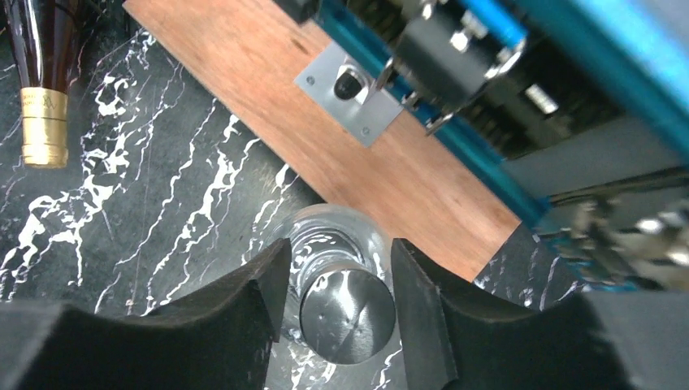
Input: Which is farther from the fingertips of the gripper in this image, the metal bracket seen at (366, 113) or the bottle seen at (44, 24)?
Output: The bottle
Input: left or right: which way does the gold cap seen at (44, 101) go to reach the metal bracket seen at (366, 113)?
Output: Right
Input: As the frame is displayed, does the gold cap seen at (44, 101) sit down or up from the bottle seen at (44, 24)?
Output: Down
